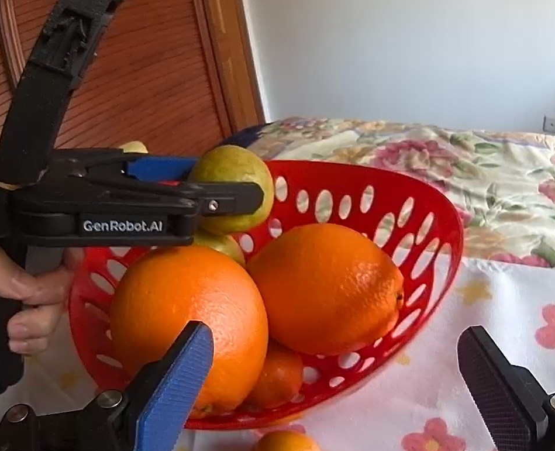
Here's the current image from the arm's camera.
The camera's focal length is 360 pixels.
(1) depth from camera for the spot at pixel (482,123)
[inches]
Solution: 66.5 inches
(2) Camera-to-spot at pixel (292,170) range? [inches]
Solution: 11.9 inches
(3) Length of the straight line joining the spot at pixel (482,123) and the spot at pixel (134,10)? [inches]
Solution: 69.3 inches
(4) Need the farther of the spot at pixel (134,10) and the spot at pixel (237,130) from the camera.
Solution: the spot at pixel (237,130)
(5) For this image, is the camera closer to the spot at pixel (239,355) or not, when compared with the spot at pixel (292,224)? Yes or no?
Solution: yes
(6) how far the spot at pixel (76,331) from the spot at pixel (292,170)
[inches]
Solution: 8.2 inches
